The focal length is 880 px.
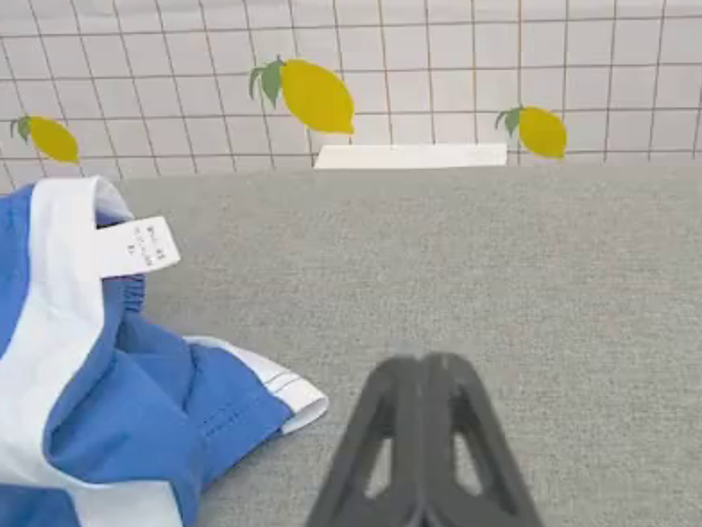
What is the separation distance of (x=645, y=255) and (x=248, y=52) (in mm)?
703

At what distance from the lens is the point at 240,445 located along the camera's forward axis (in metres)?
0.300

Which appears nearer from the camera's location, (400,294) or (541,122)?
(400,294)

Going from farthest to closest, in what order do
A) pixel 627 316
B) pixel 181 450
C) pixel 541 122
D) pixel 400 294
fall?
pixel 541 122, pixel 400 294, pixel 627 316, pixel 181 450

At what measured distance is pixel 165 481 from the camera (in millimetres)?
255

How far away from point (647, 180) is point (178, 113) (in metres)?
0.711

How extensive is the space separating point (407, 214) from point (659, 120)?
2.060 feet

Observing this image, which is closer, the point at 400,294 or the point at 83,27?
the point at 400,294

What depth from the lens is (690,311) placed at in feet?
1.146

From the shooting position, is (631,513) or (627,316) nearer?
(631,513)

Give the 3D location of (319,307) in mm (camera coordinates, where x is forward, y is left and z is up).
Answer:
(382, 14, -19)

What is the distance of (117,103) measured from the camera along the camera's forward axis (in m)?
1.065

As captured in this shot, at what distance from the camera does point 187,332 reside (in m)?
0.380

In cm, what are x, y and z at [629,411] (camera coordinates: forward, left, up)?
(30.5, -9.9, -5.2)

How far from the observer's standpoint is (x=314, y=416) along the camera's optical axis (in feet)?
1.055

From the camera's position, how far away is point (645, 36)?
0.927 m

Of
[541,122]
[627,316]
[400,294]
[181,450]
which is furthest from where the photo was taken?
[541,122]

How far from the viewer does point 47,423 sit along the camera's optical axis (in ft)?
0.755

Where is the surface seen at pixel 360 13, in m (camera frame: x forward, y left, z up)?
(0.961, -0.011, 0.270)

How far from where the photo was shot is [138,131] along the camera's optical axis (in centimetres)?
108.3

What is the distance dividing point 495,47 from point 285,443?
734mm

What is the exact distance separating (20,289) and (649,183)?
319mm

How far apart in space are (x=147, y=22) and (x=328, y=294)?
71.0 cm
